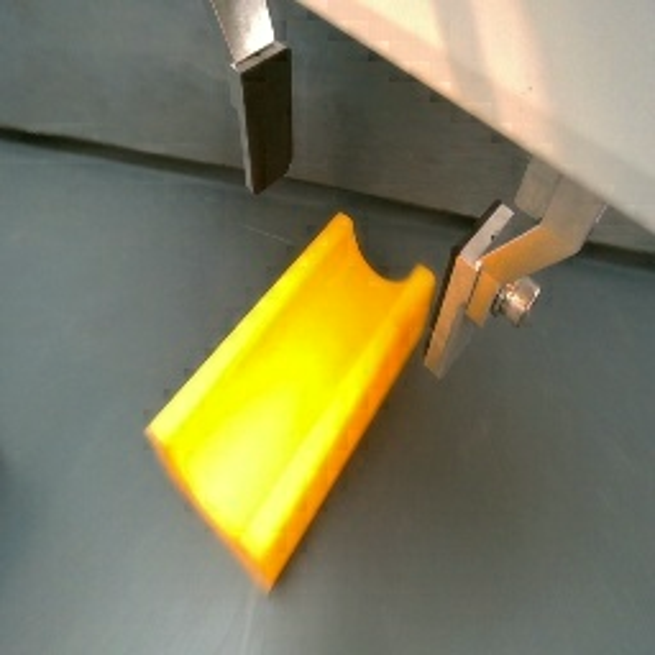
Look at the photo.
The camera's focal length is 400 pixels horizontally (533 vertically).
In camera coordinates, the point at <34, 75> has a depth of 23 cm.
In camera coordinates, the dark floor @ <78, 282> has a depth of 19 cm.
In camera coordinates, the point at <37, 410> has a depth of 15 cm.
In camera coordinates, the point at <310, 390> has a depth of 14 cm.
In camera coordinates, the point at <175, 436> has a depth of 13 cm.
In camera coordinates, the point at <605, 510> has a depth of 14 cm.
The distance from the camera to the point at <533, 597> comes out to 13 cm.
